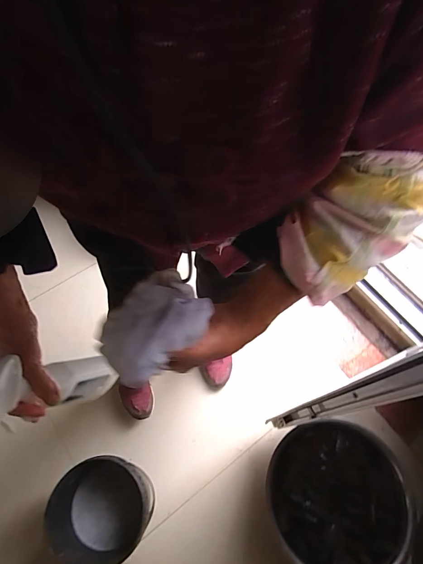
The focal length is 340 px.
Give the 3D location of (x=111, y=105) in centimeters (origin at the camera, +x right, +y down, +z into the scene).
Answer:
(-4.6, -8.1, 15.6)

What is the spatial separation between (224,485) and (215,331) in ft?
2.74

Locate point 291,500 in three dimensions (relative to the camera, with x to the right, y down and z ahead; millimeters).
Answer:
(206, 561, 873)

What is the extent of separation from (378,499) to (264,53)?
1.07 m

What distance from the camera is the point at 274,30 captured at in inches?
5.30

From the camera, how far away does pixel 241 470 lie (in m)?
0.99

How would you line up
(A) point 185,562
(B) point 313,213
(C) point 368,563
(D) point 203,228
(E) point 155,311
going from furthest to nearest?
(A) point 185,562 > (C) point 368,563 > (E) point 155,311 > (B) point 313,213 > (D) point 203,228

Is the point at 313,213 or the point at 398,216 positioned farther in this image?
the point at 313,213

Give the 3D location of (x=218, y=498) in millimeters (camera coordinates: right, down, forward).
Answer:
(21, 619, 973)

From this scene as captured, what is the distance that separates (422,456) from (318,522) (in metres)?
0.44

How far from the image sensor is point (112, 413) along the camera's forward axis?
3.490ft

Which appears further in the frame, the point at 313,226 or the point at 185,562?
the point at 185,562

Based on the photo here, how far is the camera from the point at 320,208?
0.958 feet

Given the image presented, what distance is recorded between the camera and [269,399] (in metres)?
1.05

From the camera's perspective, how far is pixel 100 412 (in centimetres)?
106.9

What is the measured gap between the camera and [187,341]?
0.32m

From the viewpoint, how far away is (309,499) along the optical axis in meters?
0.88

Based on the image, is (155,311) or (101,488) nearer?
(155,311)

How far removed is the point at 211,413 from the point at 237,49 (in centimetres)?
103.2

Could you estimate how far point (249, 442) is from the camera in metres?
1.01

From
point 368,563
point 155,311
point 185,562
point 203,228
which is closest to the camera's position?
point 203,228

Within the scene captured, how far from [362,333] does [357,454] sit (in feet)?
1.29

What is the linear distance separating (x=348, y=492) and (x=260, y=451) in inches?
9.70
